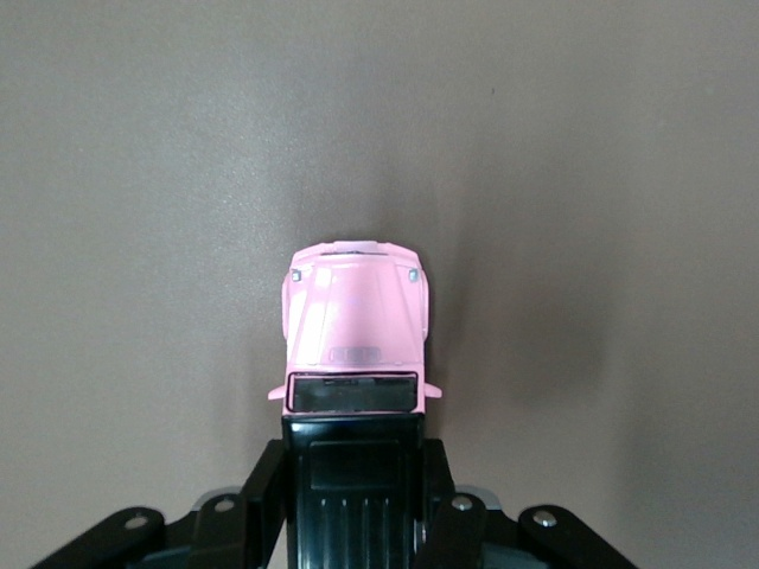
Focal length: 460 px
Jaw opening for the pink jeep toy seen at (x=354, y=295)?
48 millimetres

